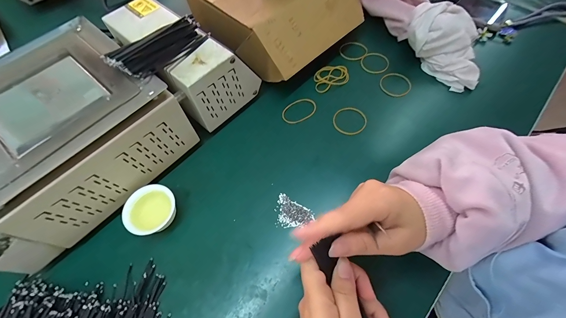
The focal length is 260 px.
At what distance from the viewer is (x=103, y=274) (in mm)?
272

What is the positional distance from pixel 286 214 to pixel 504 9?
0.54 meters

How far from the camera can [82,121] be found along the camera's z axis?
0.789 ft

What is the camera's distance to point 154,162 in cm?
29.7

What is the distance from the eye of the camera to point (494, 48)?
440mm

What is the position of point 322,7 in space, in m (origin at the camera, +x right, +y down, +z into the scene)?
(0.055, -0.212, 0.360)

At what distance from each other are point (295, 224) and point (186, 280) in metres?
0.13

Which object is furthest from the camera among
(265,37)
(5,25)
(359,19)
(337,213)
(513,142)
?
(5,25)

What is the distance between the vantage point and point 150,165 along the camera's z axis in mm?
294

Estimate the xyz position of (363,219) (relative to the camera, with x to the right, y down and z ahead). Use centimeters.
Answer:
(5.7, 4.3, 18.3)

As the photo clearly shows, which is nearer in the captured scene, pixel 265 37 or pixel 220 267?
pixel 220 267

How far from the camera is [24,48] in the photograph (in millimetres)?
294

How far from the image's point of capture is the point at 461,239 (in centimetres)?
19.8

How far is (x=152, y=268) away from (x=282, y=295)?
13.9 cm

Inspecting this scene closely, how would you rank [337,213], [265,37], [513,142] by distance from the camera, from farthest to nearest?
1. [265,37]
2. [513,142]
3. [337,213]

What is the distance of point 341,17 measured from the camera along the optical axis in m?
0.38

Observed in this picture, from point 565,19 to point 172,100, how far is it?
0.69 meters

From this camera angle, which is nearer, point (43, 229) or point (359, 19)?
point (43, 229)

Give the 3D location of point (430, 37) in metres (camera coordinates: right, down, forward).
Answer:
(0.205, -0.169, 0.359)

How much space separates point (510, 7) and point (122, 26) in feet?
2.09

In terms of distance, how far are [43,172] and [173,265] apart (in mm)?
146

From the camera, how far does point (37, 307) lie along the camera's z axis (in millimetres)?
230

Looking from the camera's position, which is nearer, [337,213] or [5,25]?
[337,213]
